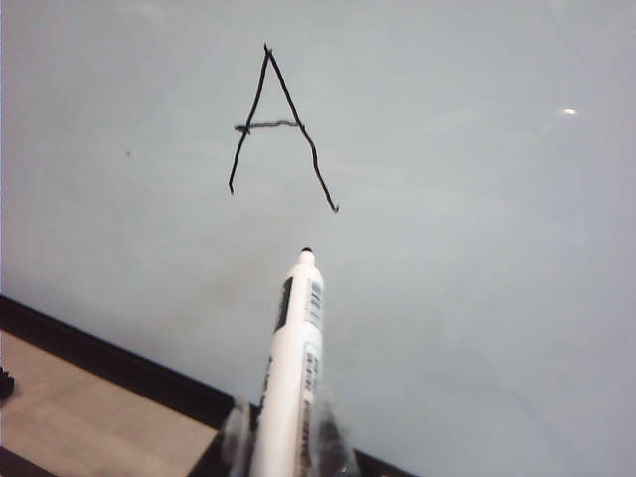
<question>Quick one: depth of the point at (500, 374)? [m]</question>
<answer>roughly 0.300 metres</answer>
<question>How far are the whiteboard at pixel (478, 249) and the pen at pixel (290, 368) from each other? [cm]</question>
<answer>roughly 19.5 centimetres</answer>
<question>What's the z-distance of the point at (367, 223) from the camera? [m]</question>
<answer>roughly 0.296 metres</answer>
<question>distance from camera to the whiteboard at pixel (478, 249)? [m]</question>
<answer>roughly 0.273 metres</answer>
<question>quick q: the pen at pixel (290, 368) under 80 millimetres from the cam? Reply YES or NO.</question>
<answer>NO</answer>
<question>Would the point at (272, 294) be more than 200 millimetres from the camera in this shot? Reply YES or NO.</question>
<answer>YES</answer>
